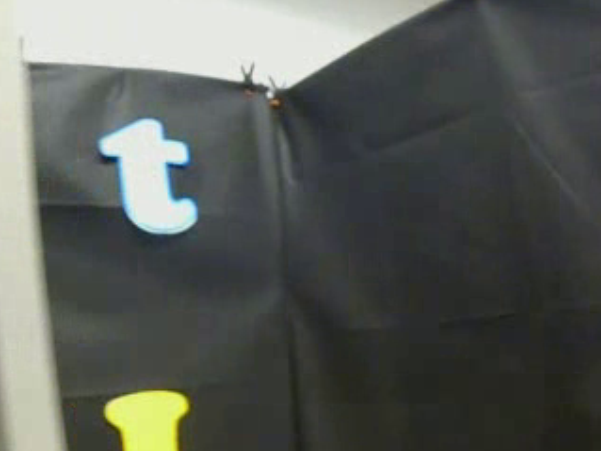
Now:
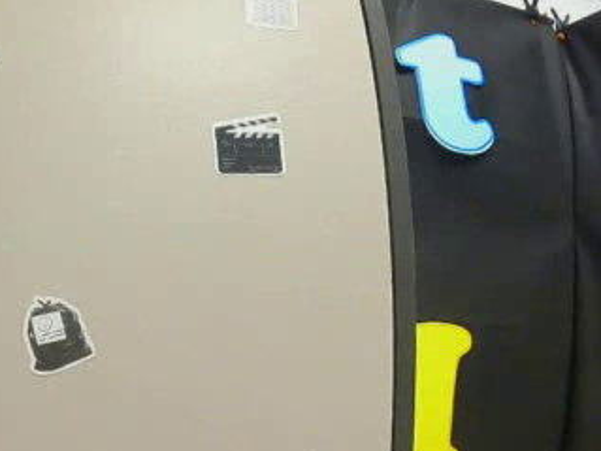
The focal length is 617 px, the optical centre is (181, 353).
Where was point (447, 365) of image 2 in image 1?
[165, 427]
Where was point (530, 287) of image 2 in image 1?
[243, 347]
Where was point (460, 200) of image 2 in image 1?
[167, 276]
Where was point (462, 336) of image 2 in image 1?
[177, 400]
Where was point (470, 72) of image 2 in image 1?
[175, 153]
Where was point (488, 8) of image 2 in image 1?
[203, 84]
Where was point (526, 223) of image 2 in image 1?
[232, 288]
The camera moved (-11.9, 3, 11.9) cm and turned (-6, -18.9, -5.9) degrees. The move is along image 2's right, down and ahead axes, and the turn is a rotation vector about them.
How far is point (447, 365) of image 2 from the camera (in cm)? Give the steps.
In image 1: (165, 427)
Lens distortion: too large to triangulate
Depth by eye ≈ 96.1 cm
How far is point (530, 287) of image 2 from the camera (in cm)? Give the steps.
In image 1: (243, 347)
Lens distortion: too large to triangulate
Depth by eye ≈ 96.7 cm
